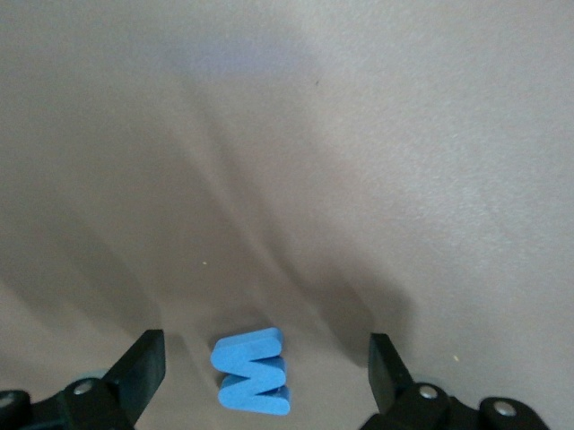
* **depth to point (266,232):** 13.9 centimetres
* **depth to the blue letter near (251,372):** 14.9 centimetres
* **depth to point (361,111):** 12.4 centimetres
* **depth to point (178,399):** 16.4 centimetres
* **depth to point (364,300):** 14.3 centimetres
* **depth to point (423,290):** 13.9 centimetres
